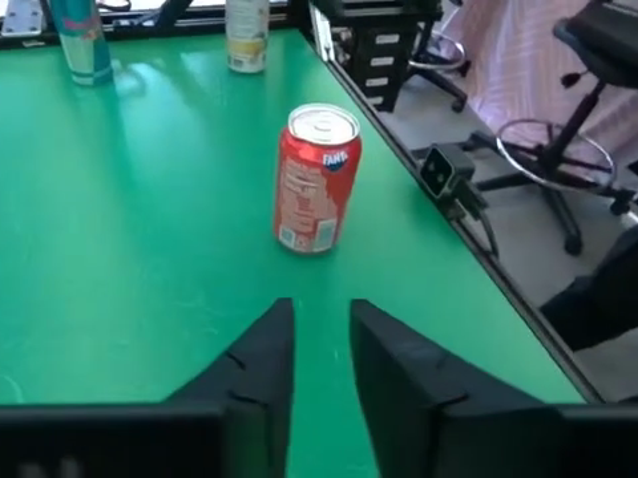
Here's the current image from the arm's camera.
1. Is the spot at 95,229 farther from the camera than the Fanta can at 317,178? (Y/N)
Y
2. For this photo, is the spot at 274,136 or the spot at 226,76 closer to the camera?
the spot at 274,136
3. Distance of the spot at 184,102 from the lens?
around 61.2 cm
